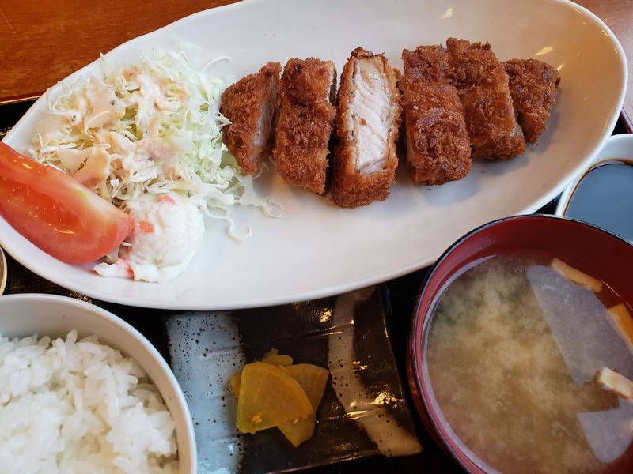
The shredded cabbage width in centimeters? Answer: 8.0
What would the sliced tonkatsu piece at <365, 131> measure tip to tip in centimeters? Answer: 7.5
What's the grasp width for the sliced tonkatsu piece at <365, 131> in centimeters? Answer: 2.9
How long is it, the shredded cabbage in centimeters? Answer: 12.0
